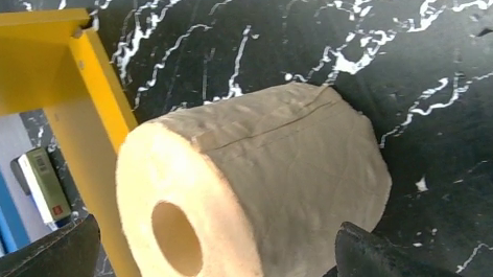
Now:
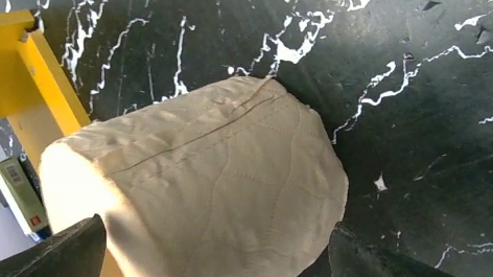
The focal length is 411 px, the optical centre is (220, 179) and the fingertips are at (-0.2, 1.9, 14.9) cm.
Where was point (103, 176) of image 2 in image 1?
[199, 152]
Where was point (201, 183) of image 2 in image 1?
[278, 166]
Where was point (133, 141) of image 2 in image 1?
[220, 126]
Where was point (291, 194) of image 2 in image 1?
[347, 186]
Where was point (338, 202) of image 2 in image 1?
[381, 199]
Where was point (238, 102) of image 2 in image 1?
[303, 103]
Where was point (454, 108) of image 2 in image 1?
out of view
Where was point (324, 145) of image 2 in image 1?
[373, 148]
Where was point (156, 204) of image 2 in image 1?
[243, 179]
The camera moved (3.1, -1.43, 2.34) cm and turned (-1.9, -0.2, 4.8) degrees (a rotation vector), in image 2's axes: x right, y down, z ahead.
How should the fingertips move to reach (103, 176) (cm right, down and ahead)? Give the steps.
Match in image 1: (199, 152)
Lens distortion: small
Corrected for the turn = (199, 152) rotated by (1.9, 0.2, -4.8) degrees = (198, 140)
Disparity in x = 198 − 103 = 95 px
Pixels from centre = 198 − 220 = -22 px
Depth = (focal length × move right − pixels from centre × move ahead) ÷ disparity = (411 × 3.1 − (-22) × 2.34) ÷ 95 = (1274.1 − (-51.48)) ÷ 95 = 1325.58 ÷ 95 = 14.0 cm
Right of the camera = (x − centre x) × depth ÷ focal length = (103 − 220) × 14.0 ÷ 411 = -4.0 cm
Down from the camera = (y − centre y) × depth ÷ focal length = (176 − 179) × 14.0 ÷ 411 = -0.1 cm
Offset = (right, down, depth) − fingertips = (-4.0, -0.1, 14.0) − (-0.2, 1.9, 14.9) = (-3.8, -2.0, -0.9) cm
Between the fingers? no
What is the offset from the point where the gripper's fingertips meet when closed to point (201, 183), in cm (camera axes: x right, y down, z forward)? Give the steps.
Match in image 1: (278, 166)
Lens distortion: small
Corrected for the turn = (278, 166) rotated by (1.9, 0.2, -4.8) degrees = (278, 147)
Disparity in x = 278 − 201 = 77 px
Pixels from centre = 278 − 220 = 58 px
Depth = (focal length × move right − pixels from centre × move ahead) ÷ disparity = (411 × 3.1 − 58 × 2.34) ÷ 77 = (1274.1 − 135.72) ÷ 77 = 1138.38 ÷ 77 = 14.8 cm
Right of the camera = (x − centre x) × depth ÷ focal length = (201 − 220) × 14.8 ÷ 411 = -0.7 cm
Down from the camera = (y − centre y) × depth ÷ focal length = (183 − 179) × 14.8 ÷ 411 = 0.1 cm
Offset = (right, down, depth) − fingertips = (-0.7, 0.1, 14.8) − (-0.2, 1.9, 14.9) = (-0.5, -1.8, -0.1) cm
Between the fingers? maybe
